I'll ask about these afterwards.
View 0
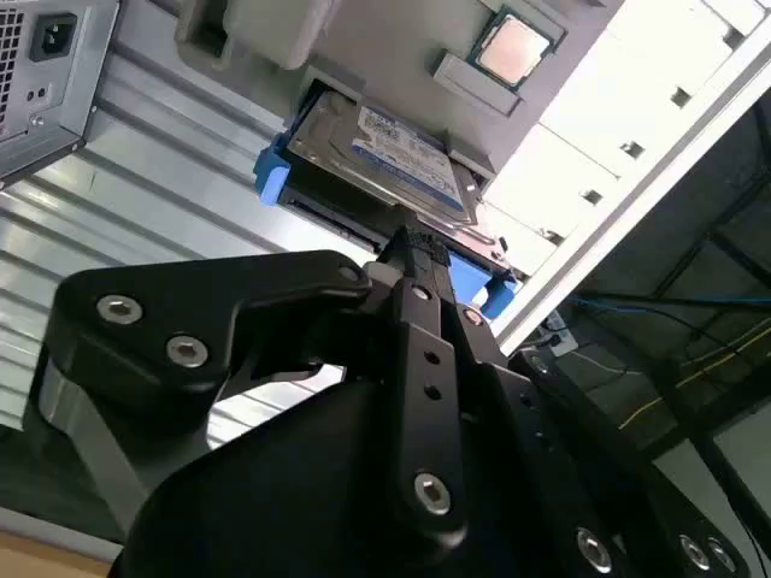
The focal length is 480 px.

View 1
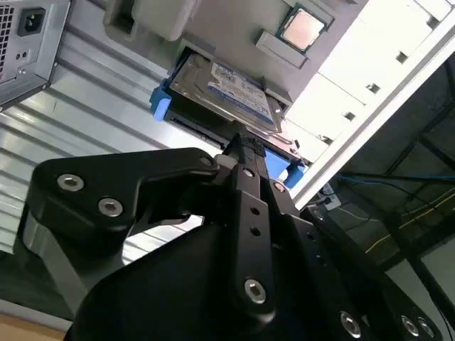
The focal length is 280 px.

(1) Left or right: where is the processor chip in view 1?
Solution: right
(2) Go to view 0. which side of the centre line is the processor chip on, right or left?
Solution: right
